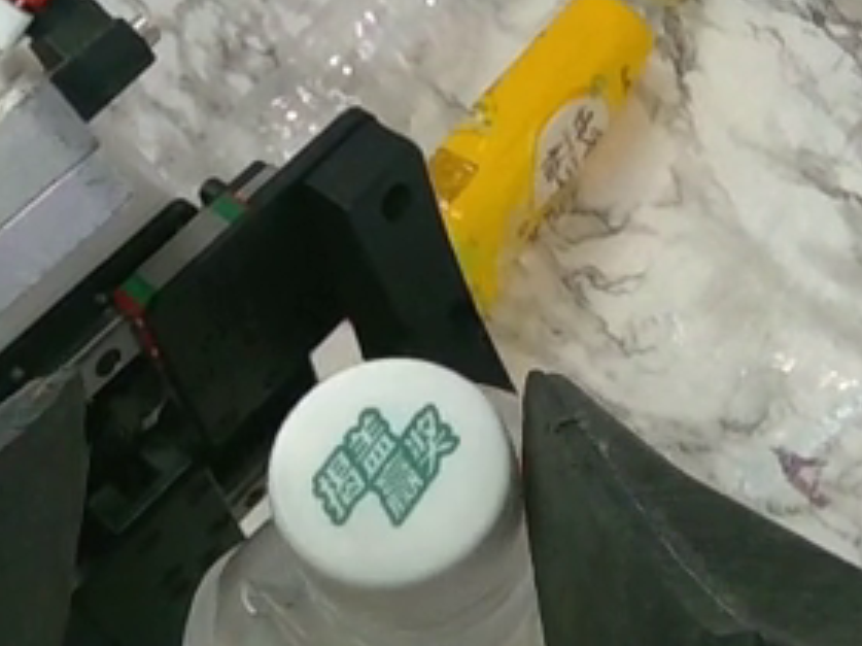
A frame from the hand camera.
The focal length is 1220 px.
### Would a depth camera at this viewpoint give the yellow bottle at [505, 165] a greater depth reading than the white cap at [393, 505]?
yes

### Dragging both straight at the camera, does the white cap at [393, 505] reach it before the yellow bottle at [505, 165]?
yes

